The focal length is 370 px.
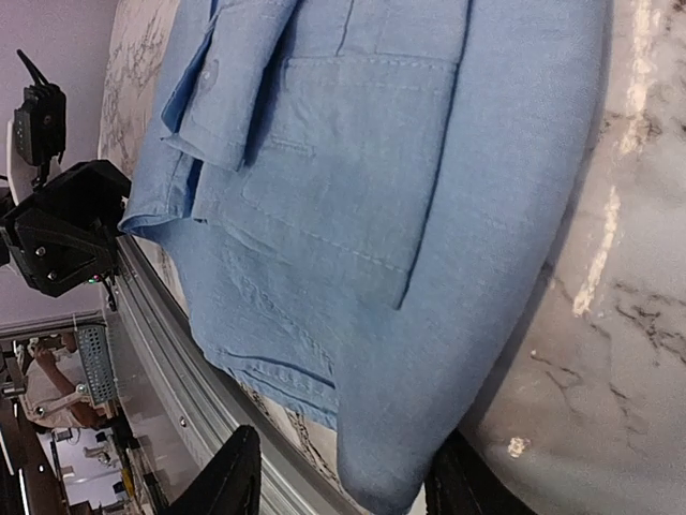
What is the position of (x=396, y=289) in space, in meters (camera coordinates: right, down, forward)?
(0.014, 0.008, 0.081)

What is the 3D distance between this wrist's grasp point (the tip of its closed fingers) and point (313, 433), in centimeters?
5.3

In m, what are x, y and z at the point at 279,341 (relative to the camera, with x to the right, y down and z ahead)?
(-0.019, 0.030, 0.123)

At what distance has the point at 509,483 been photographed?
0.255 feet

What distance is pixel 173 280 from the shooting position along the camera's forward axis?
0.833 feet

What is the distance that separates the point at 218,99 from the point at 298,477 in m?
0.168

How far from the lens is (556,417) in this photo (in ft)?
0.226

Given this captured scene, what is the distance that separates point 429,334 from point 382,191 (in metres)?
0.033

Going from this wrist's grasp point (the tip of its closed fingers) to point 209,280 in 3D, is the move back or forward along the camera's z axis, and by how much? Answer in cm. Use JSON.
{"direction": "forward", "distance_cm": 5.0}

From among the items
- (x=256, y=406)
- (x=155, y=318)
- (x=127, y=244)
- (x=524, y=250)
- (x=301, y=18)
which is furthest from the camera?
(x=127, y=244)

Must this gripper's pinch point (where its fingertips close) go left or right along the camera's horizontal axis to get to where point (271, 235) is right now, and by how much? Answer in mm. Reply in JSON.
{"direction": "left", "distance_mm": 19}

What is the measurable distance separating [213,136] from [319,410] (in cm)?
9.8

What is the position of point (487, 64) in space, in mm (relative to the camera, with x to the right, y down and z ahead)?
(30, -38, 62)

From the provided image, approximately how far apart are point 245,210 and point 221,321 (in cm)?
5.2

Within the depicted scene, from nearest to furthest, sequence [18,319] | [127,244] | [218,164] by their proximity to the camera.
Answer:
[218,164]
[127,244]
[18,319]

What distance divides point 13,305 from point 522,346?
92.6cm

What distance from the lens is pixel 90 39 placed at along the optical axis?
1.764 ft

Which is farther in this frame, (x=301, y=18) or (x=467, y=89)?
(x=301, y=18)

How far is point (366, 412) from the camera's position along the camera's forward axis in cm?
8.8

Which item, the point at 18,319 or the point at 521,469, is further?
the point at 18,319

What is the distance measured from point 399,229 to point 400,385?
3.5cm

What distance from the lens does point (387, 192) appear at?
0.082 meters

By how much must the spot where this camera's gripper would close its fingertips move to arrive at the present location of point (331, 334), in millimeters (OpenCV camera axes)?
(-2, -29, 10)

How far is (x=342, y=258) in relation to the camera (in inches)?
3.54

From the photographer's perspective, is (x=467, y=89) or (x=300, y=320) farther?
(x=300, y=320)

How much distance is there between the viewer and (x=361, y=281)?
0.285 ft

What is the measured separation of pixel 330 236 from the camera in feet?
0.302
